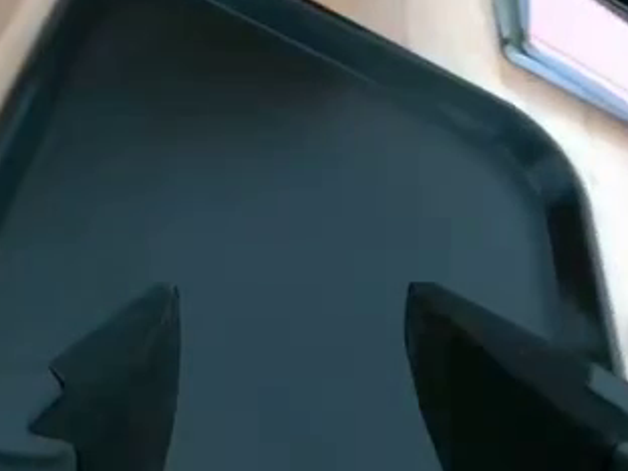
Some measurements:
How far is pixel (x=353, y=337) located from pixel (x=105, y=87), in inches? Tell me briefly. The actual distance between pixel (x=353, y=337) and pixel (x=105, y=87) is close to 6.9 inches.
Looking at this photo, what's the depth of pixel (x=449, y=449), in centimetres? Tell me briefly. The distance from the camera to pixel (x=449, y=449) is 9.4 centimetres.
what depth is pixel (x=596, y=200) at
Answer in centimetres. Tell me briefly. The camera sees pixel (x=596, y=200) at a depth of 50.5 centimetres.
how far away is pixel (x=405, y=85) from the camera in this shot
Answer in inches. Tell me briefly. Along the camera's viewing axis, pixel (x=405, y=85) is 17.3 inches out.
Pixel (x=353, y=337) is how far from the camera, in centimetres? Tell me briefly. From the viewpoint of this photo, pixel (x=353, y=337) is 32.5 centimetres away.
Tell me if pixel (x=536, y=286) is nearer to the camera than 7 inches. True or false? false
